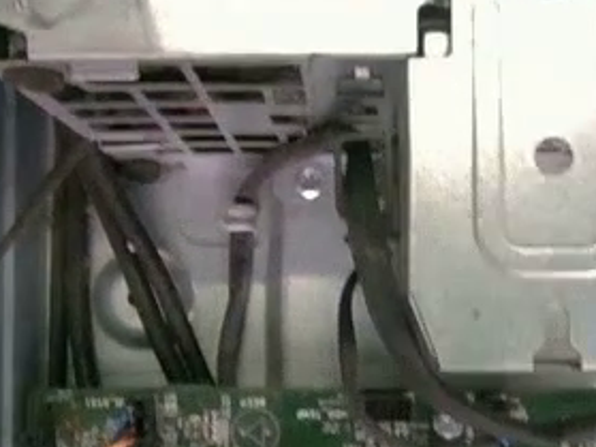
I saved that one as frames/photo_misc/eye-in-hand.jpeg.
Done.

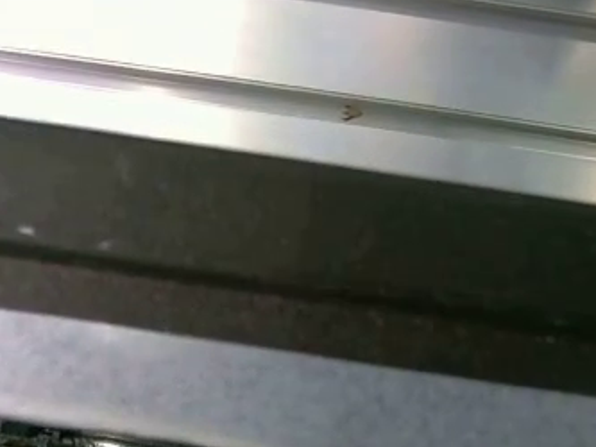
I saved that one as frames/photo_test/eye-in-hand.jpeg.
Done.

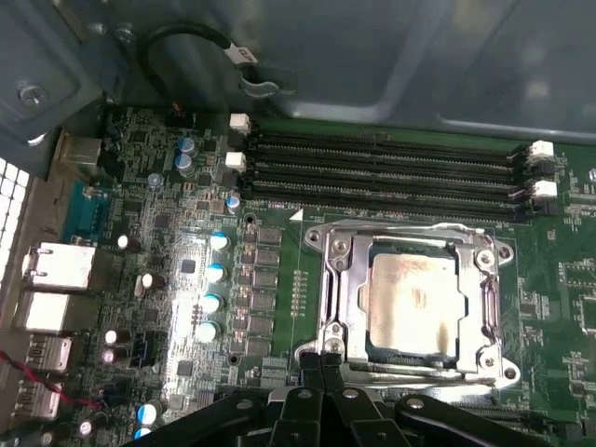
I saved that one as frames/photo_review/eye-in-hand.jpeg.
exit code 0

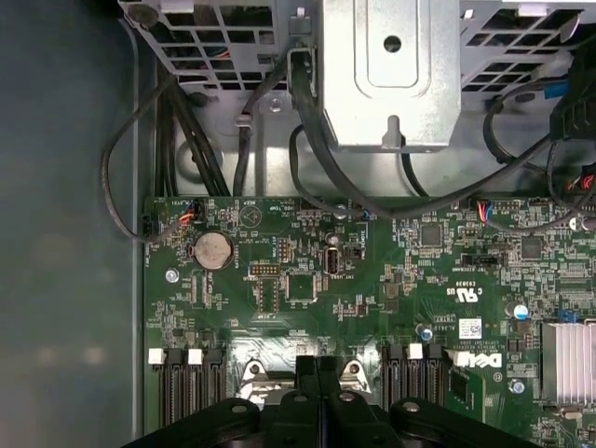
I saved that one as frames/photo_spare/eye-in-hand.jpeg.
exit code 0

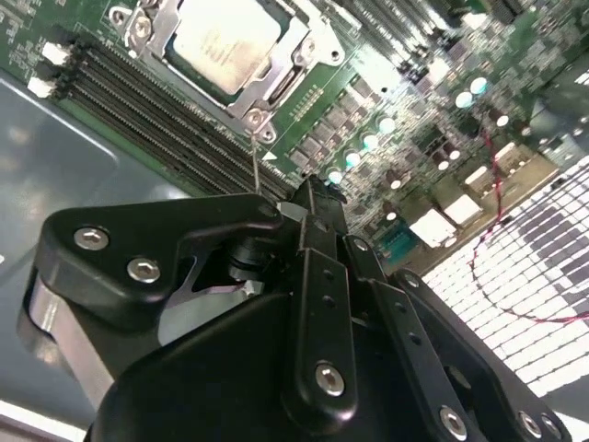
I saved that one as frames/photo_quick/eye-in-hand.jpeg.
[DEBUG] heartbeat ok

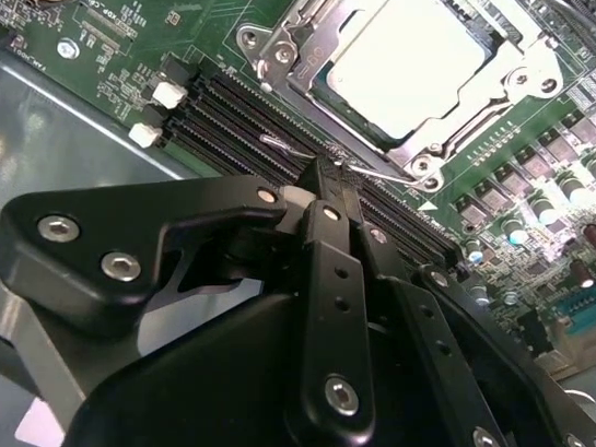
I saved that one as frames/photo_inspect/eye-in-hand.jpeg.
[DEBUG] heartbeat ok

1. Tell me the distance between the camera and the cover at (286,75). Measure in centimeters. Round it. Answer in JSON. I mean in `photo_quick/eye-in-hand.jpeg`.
{"value_cm": 19}
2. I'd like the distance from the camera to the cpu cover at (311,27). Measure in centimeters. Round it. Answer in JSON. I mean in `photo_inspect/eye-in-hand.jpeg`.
{"value_cm": 14}
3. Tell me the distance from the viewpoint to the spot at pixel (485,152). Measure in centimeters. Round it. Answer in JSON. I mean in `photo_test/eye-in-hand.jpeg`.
{"value_cm": 23}
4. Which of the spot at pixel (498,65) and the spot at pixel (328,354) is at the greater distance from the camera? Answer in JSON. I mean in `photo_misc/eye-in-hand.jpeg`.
{"value": "spot at pixel (328,354)"}
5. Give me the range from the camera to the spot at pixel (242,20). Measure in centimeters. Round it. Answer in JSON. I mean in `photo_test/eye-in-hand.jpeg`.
{"value_cm": 24}
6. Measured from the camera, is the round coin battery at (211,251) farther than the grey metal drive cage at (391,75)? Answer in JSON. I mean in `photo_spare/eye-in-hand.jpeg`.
{"value": true}
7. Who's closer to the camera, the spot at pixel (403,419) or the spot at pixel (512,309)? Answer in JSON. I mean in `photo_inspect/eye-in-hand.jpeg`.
{"value": "spot at pixel (403,419)"}
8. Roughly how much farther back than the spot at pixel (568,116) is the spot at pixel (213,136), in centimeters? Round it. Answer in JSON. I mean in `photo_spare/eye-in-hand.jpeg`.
{"value_cm": 7}
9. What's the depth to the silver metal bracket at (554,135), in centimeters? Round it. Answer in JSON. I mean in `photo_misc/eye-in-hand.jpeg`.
{"value_cm": 14}
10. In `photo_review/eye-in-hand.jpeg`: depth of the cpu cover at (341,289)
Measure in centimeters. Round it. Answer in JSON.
{"value_cm": 17}
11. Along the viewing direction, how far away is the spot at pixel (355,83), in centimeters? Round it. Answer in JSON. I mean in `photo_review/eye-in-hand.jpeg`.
{"value_cm": 17}
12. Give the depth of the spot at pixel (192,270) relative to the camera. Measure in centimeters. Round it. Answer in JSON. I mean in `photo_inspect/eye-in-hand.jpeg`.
{"value_cm": 10}
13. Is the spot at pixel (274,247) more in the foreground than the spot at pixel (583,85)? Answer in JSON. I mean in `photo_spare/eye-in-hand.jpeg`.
{"value": false}
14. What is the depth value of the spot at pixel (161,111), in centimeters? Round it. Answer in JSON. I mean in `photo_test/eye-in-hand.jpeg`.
{"value_cm": 23}
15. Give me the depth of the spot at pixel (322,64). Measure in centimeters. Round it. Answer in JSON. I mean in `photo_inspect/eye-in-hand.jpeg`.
{"value_cm": 15}
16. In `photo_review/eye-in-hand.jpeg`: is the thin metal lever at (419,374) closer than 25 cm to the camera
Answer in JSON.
{"value": true}
